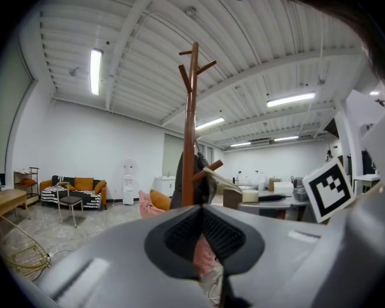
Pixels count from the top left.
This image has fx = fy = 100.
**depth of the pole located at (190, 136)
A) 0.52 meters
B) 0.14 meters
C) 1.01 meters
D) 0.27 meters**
D

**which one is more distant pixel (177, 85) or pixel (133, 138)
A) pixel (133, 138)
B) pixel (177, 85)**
A

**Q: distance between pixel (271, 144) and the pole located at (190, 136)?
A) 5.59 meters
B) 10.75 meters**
A

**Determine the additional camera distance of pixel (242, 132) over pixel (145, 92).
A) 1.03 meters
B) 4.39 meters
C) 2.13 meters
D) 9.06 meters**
C

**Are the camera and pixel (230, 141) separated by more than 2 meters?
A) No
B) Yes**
B

